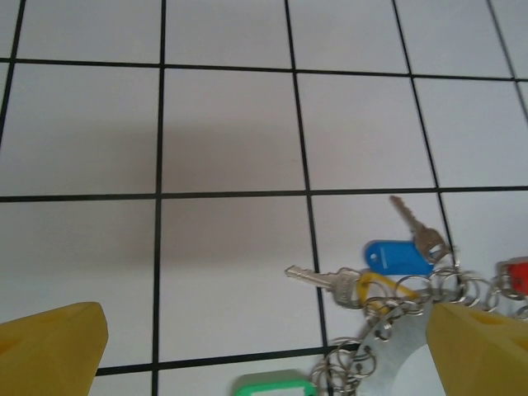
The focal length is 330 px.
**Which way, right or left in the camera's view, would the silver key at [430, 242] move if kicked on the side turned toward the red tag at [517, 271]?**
left

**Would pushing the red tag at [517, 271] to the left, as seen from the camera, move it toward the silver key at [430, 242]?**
yes

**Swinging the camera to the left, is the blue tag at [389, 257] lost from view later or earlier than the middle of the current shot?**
earlier

